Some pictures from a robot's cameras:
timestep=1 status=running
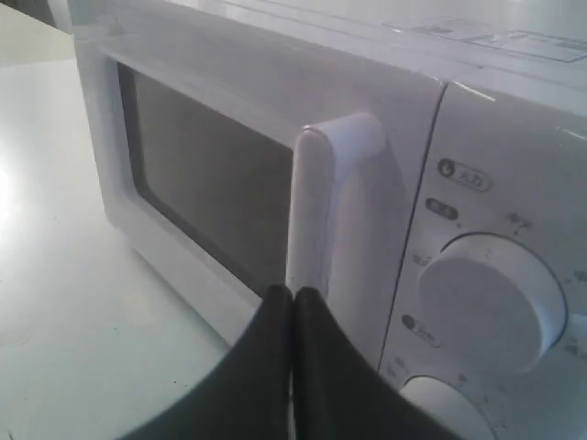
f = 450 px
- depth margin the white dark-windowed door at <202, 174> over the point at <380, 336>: 110 millimetres
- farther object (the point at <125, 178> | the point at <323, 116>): the point at <125, 178>
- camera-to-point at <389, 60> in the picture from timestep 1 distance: 155 millimetres
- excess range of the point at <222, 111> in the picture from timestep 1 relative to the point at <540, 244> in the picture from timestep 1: 115 millimetres
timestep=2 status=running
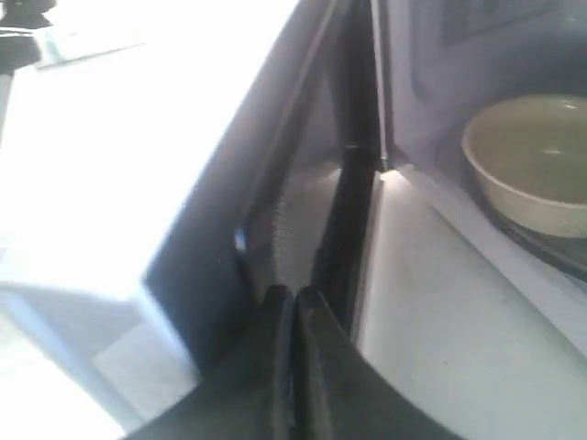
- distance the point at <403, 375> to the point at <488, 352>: 62 millimetres
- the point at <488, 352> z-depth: 316 millimetres
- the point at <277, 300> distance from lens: 105 millimetres
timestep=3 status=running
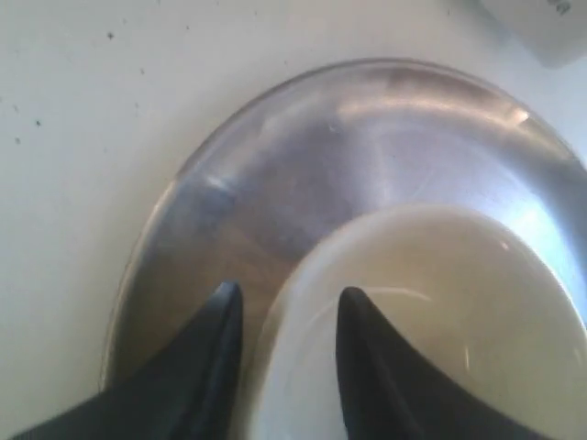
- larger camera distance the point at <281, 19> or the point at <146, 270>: the point at <281, 19>
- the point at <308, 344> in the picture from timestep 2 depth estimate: 88 millimetres
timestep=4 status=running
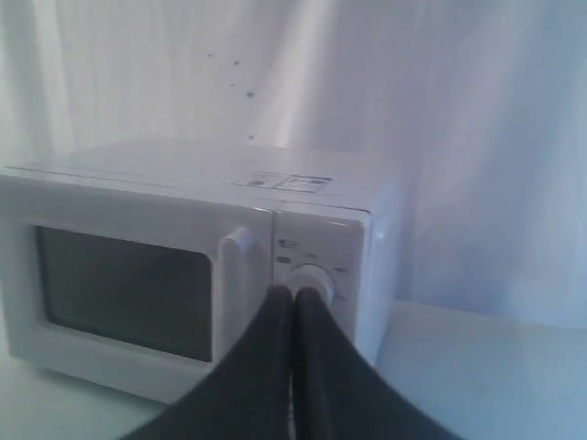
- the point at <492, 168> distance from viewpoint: 699 millimetres
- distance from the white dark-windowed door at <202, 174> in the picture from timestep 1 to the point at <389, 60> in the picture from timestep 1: 182 millimetres
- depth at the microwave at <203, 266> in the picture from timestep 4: 429 millimetres
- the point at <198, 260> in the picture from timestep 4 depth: 430 millimetres
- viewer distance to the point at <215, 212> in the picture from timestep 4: 400 millimetres
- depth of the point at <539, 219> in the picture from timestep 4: 694 millimetres
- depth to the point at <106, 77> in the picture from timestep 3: 175 millimetres
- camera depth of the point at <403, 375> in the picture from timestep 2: 312 millimetres
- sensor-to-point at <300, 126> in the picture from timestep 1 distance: 192 millimetres
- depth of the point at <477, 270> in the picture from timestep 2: 367 millimetres
